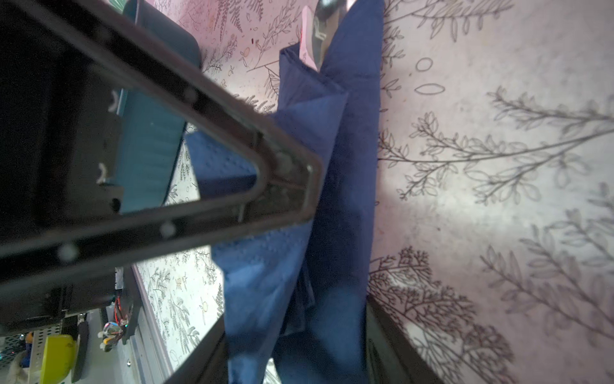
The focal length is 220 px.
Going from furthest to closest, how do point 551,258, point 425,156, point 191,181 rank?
point 191,181 > point 425,156 > point 551,258

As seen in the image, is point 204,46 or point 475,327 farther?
point 204,46

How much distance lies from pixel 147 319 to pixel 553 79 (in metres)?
0.412

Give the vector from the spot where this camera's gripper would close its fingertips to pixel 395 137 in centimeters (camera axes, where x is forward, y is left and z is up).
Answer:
(0.4, -4.3, 7.2)

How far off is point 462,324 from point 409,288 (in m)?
0.019

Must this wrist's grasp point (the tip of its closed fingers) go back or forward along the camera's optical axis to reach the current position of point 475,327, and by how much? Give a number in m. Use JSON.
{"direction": "back", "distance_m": 0.021}

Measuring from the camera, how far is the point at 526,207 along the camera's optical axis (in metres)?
0.068

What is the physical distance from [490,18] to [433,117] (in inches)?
1.45

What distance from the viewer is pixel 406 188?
0.093 meters

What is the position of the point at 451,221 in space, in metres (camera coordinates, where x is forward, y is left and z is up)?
(0.081, -0.056, -0.012)

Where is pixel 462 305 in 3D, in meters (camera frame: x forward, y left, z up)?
(0.076, -0.056, -0.039)

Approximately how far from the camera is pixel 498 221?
0.237 feet

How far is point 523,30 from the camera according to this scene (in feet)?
0.241

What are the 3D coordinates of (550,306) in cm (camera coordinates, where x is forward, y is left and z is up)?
(6.3, -7.2, -3.3)

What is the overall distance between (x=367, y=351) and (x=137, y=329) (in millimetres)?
369

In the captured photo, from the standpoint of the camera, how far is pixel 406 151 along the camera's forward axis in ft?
0.308

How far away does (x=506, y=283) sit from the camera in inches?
2.74

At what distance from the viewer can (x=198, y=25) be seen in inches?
11.08

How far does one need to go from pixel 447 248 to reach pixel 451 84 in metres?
0.060

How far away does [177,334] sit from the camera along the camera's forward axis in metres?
0.222

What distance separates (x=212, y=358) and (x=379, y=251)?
7.3cm

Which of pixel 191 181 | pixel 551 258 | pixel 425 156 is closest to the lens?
pixel 551 258

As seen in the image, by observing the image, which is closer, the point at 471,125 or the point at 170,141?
the point at 471,125

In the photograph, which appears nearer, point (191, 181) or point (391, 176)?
point (391, 176)

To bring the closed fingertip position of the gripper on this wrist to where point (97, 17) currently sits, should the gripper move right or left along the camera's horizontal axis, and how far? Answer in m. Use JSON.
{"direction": "left", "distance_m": 0.033}

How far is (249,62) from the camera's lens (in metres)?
0.187

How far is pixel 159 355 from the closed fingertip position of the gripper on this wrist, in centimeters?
26.2
